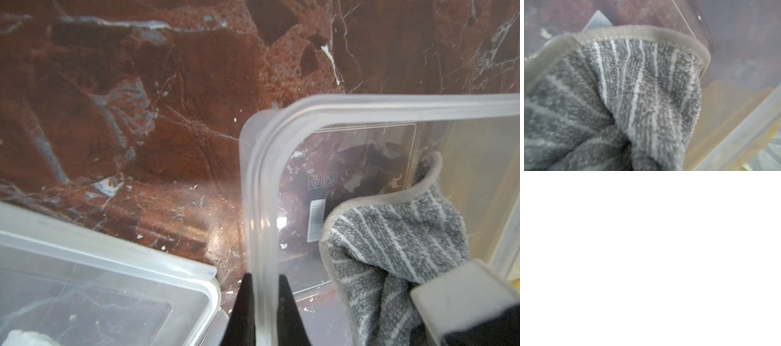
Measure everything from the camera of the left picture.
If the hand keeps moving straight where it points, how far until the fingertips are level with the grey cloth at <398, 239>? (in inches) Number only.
1.6

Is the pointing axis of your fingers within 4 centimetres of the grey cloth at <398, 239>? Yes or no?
no

